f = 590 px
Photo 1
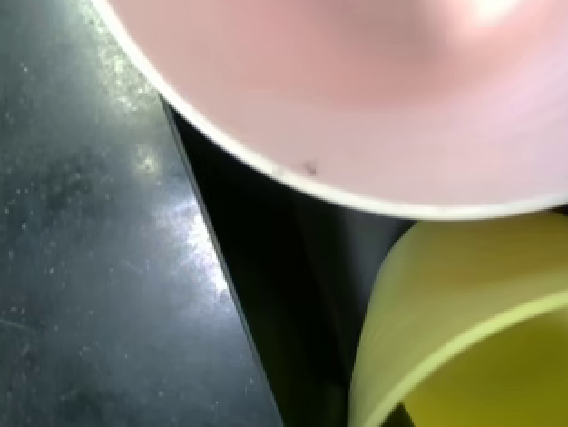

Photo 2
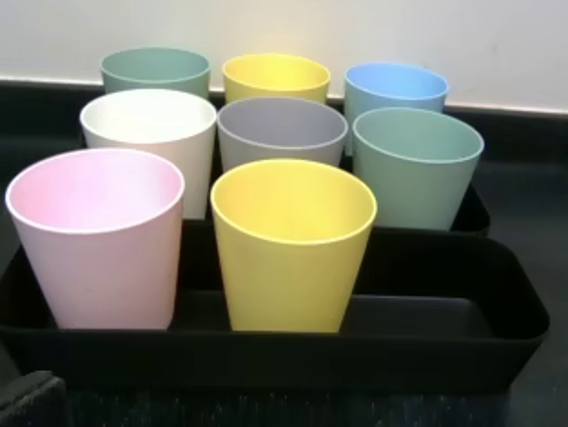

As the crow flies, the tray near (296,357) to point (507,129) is 315 mm.
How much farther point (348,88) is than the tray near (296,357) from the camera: 141 mm.
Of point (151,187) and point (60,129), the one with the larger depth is point (60,129).
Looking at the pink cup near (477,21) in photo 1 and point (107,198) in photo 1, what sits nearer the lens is the pink cup near (477,21) in photo 1.
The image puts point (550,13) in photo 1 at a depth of 118 mm.
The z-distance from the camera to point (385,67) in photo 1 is 124 mm.
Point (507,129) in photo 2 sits 486 mm from the camera.
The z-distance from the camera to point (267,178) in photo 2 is 292 mm.
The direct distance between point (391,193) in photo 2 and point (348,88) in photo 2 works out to 110 mm.
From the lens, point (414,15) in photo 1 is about 130 mm away.
